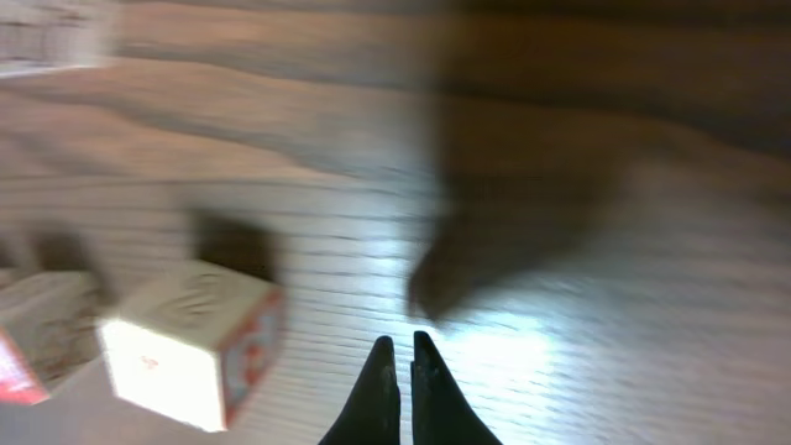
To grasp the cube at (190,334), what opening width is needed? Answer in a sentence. The estimated width of the cube at (190,334) is 1.6 inches.
